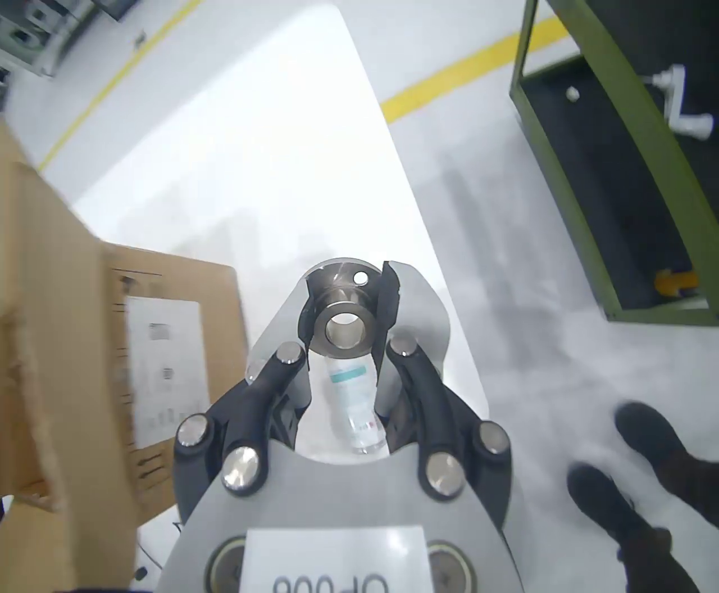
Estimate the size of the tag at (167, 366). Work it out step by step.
Real span ~ 12.7 cm
Edge pixels: (162, 299), (173, 436)
Span in the image = sqrt((173 - 162)**2 + (436 - 299)**2) = 137 px
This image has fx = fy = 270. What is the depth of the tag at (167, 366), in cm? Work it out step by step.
Depth = focal length * real span / span in the image = 270 * 12.7 / 137 = 25.0 cm
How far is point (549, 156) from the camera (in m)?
0.651
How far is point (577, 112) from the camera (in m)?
0.643
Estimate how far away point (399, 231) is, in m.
0.282
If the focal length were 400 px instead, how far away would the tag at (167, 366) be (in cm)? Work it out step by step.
Depth = focal length * real span / span in the image = 400 * 12.7 / 137 = 37.1 cm
